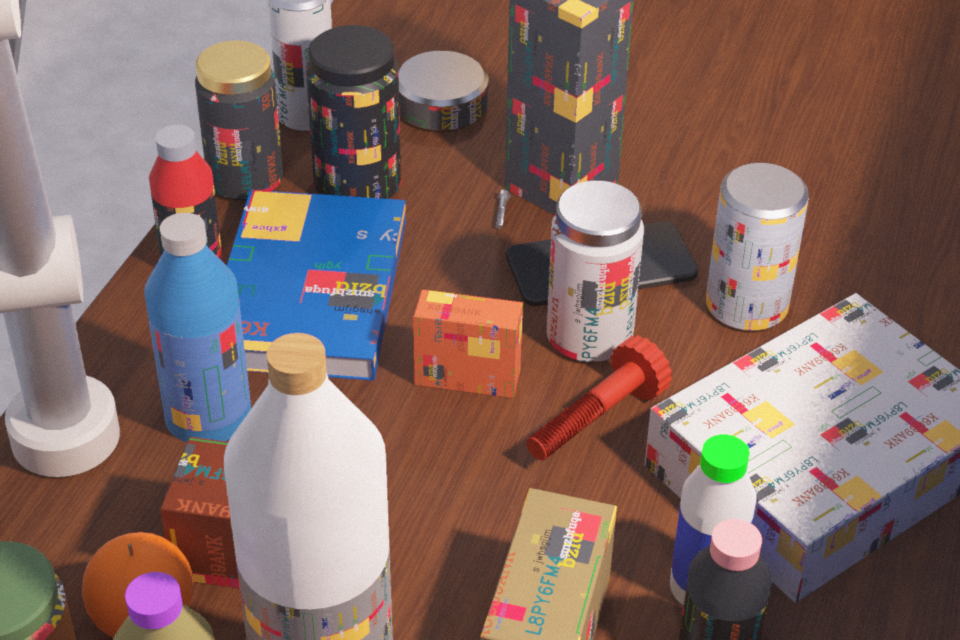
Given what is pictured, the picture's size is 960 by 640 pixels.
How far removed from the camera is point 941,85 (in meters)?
1.609

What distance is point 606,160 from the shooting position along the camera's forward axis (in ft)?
4.770

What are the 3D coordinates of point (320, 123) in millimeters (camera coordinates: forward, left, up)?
(1411, 130, 161)

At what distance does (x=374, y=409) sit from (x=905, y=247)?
1.555ft

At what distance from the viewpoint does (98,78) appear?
2.999m

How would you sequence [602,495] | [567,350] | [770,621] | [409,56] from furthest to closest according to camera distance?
[409,56]
[567,350]
[602,495]
[770,621]

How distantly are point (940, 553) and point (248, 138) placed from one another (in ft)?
2.099

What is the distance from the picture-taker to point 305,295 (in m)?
1.351

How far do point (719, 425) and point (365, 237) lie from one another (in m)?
0.358

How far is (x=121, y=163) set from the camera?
2824 mm

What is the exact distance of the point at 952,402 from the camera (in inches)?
48.01

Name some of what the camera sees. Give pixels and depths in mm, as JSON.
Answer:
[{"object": "bolt", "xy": [628, 377], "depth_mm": 1275}, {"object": "can", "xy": [442, 91], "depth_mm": 1533}]

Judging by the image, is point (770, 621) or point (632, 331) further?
point (632, 331)

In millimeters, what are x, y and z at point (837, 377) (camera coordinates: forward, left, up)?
(1237, -256, -41)

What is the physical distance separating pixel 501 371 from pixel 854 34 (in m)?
0.606

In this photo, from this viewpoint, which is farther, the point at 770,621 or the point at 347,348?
the point at 347,348

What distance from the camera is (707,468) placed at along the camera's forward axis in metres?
1.081

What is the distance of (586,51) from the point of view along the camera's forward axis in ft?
4.412
